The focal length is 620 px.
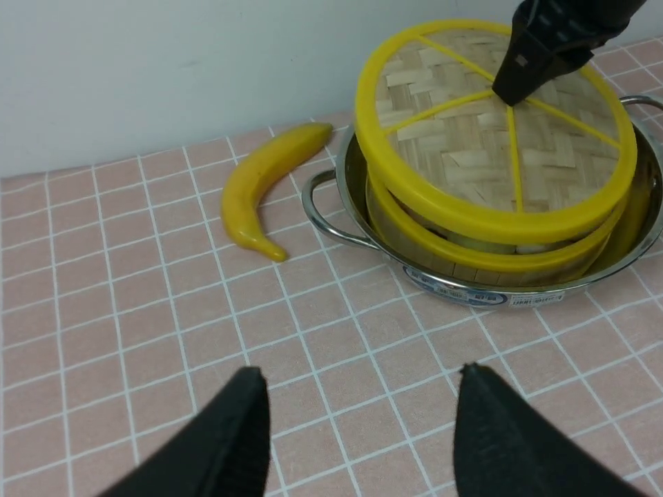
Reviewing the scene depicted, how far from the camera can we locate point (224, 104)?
0.660 metres

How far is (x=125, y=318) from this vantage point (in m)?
0.534

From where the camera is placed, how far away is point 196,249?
57.9 cm

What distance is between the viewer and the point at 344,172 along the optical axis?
53.4cm

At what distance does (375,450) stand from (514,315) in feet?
0.533

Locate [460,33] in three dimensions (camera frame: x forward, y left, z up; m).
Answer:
(0.519, -0.107, 0.179)

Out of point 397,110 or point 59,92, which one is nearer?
point 397,110

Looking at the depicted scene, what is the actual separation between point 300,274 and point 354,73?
0.249m

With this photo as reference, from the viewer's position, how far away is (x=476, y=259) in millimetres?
464

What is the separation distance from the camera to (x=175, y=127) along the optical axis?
2.184 feet

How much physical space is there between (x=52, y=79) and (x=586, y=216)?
485 millimetres

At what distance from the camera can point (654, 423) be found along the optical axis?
0.441 m

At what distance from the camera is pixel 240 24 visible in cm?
59.9

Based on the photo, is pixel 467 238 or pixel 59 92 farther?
pixel 59 92

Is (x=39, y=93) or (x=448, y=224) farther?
(x=39, y=93)

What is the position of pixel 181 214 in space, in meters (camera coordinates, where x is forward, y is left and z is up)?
(0.609, 0.145, 0.033)

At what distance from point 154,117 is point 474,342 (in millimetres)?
395
